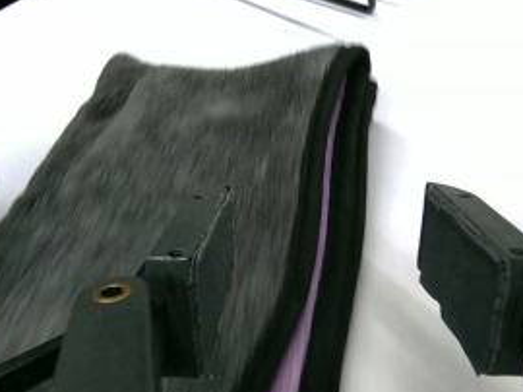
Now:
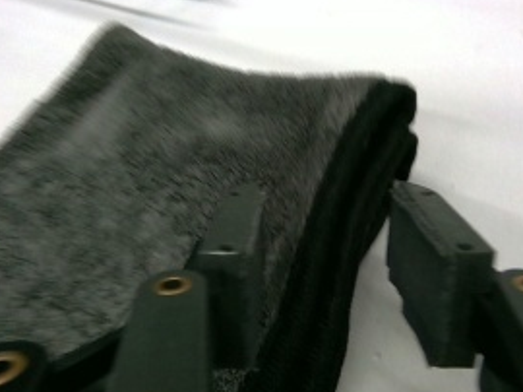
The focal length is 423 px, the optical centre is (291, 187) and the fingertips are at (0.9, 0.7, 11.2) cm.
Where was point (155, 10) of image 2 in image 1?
[309, 21]
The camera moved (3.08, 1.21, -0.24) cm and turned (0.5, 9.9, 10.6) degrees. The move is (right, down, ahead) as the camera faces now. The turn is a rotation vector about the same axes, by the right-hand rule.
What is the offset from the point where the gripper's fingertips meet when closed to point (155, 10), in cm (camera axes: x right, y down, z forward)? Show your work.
Same point in image 1: (309, 21)
Lens distortion: small
Corrected for the turn = (309, 21) rotated by (-0.5, -9.9, -10.6) degrees = (205, 29)
Parallax in x = 205 - 155 = 50 px
Pixels from centre = 205 - 291 = -86 px
Depth = (focal length * move right - pixels from centre * move ahead) / parallax = (423 * 3.08 - (-86) * (-0.24)) / 50 = (1302.84 - 20.64) / 50 = 1282.2 / 50 = 25.6 cm
Right of the camera = (x - centre x) * depth / focal length = (155 - 291) * 25.6 / 423 = -8.2 cm
Down from the camera = (y - centre y) * depth / focal length = (10 - 187) * 25.6 / 423 = -10.7 cm
From the fingertips = (right, down, depth) - fingertips = (-8.2, -10.7, 25.6) - (0.9, 0.7, 11.2) = (-9.1, -11.4, 14.4) cm
Would closing now pinch that exact spot? no
